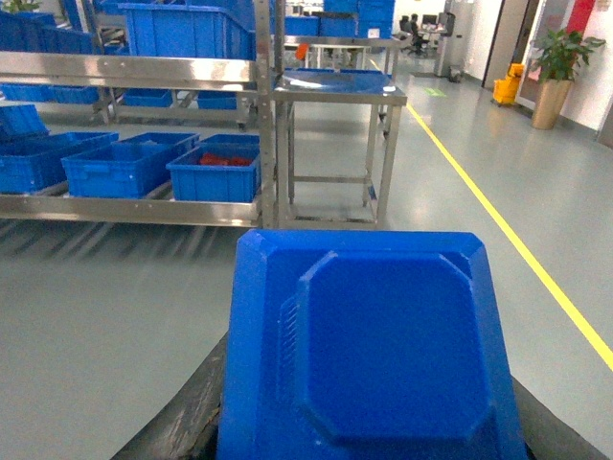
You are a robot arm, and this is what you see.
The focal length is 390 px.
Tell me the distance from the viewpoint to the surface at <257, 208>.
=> Depth: 1.62m.
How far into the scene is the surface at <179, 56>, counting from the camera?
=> 1.32m or so.
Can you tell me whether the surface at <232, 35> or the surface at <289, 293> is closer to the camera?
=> The nearer one is the surface at <289, 293>.
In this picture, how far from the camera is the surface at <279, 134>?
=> 1.64m or so.
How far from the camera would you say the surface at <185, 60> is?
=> I'd estimate 1.31m.
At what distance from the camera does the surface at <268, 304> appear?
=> Around 0.06m.
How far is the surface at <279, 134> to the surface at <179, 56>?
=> roughly 0.48m
